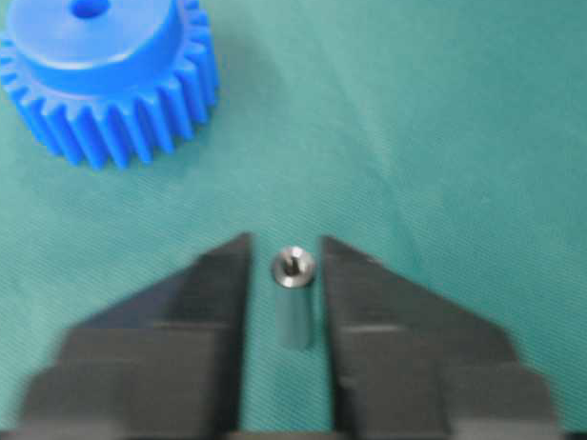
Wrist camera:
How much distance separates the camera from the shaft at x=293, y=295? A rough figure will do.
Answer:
The camera is 16 cm from the shaft at x=293, y=295.
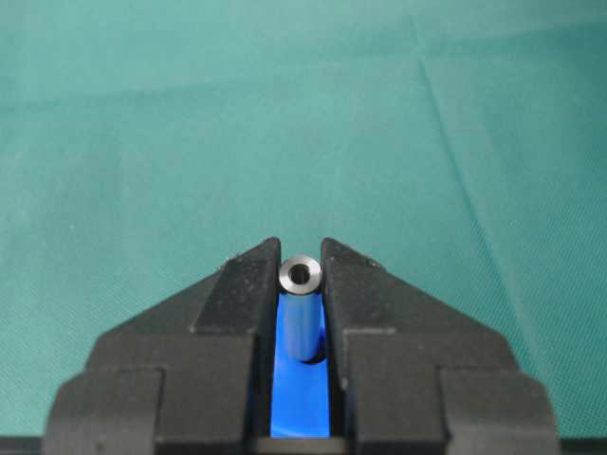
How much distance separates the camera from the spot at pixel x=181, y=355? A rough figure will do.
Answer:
The camera is 9 cm from the spot at pixel x=181, y=355.
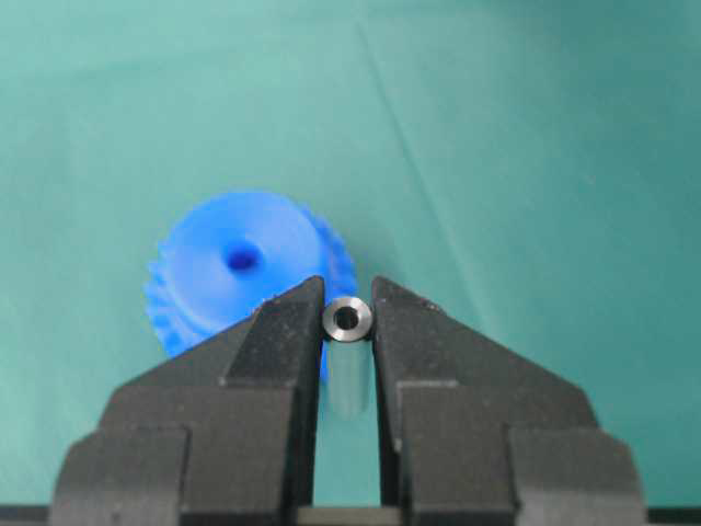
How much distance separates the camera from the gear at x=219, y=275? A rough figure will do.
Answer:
The camera is 25 cm from the gear at x=219, y=275.
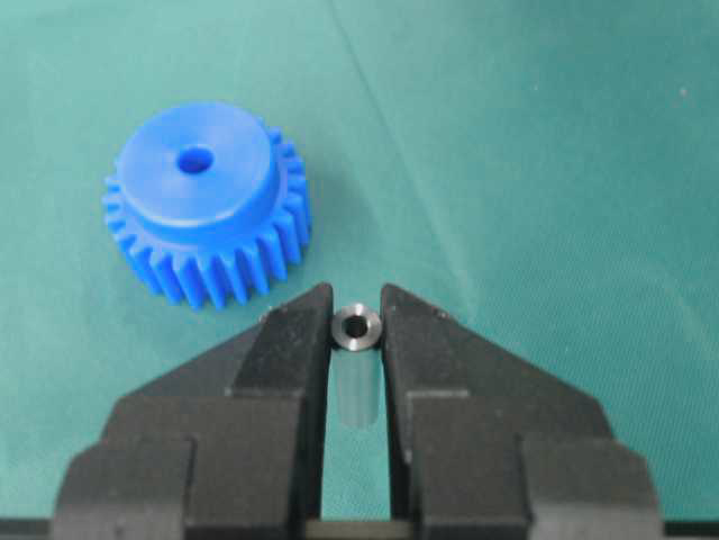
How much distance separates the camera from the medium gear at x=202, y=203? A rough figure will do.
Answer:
The camera is 26 cm from the medium gear at x=202, y=203.
